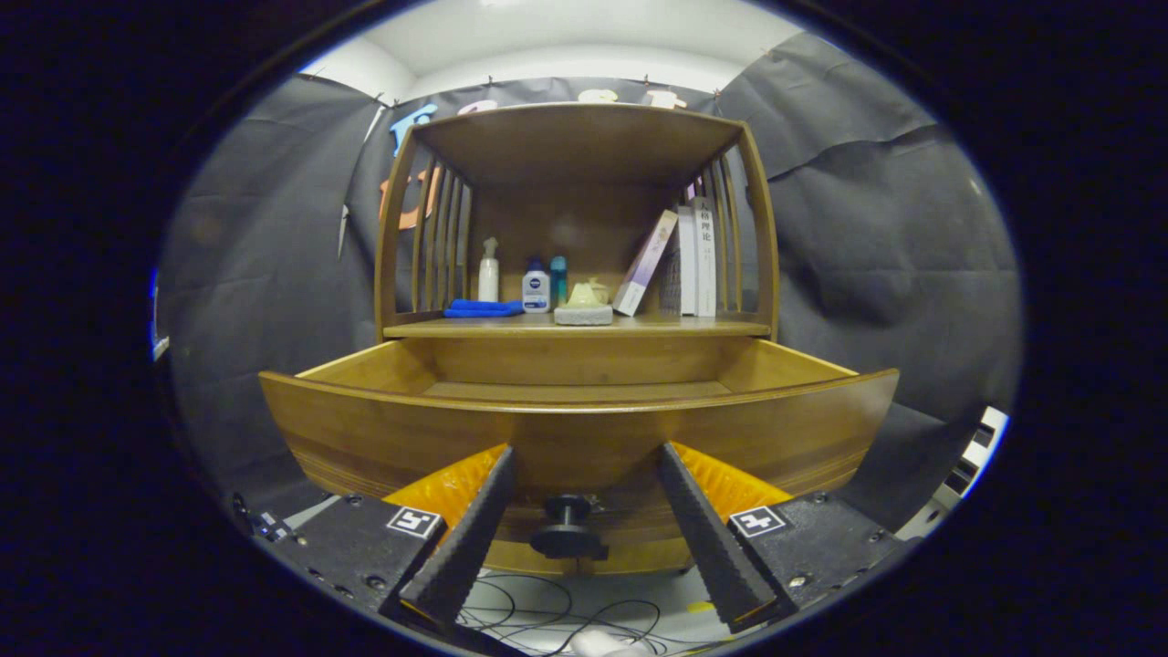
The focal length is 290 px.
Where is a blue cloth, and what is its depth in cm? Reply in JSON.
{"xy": [464, 308], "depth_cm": 52.7}
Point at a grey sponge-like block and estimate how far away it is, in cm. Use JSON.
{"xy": [594, 316], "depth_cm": 35.7}
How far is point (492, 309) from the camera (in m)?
0.530
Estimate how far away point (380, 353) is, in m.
0.283
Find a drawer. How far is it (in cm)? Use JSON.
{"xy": [403, 407], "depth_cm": 13.4}
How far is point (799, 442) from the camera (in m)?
0.147
